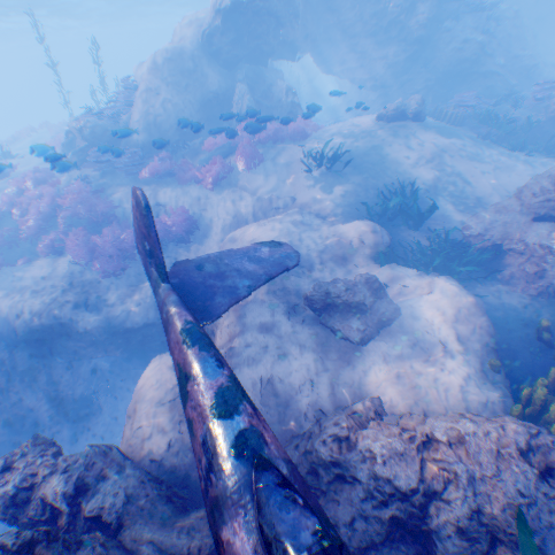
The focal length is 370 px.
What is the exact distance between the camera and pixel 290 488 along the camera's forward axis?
3.69 metres

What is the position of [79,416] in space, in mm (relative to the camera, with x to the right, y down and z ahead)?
(-7431, 5149, 13528)

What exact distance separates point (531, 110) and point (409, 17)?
749 centimetres

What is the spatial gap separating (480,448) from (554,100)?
56.5ft

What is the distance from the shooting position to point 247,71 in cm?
1815

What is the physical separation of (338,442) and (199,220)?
33.3 feet

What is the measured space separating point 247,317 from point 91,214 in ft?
32.5

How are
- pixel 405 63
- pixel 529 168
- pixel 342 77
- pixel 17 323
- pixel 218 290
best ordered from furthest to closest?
pixel 342 77
pixel 405 63
pixel 529 168
pixel 17 323
pixel 218 290

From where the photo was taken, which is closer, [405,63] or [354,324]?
[354,324]

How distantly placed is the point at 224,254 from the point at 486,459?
4795mm

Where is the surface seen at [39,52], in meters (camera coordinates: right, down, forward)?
(-51.42, -48.67, 71.98)

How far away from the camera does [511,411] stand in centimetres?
548

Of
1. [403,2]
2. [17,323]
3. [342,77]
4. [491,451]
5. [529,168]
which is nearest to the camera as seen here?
[491,451]

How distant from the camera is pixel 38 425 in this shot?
12.0 metres

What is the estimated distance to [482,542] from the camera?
13.2ft

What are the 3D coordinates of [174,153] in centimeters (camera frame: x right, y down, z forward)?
(-471, -563, 1587)

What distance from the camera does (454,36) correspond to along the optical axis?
1843 cm

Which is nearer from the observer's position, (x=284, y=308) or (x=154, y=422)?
(x=154, y=422)

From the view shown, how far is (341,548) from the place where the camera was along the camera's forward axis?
320 centimetres

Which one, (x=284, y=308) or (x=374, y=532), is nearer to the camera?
(x=374, y=532)

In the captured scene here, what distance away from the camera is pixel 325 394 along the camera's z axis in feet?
20.0

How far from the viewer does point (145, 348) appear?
42.1ft

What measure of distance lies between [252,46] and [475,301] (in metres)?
16.7
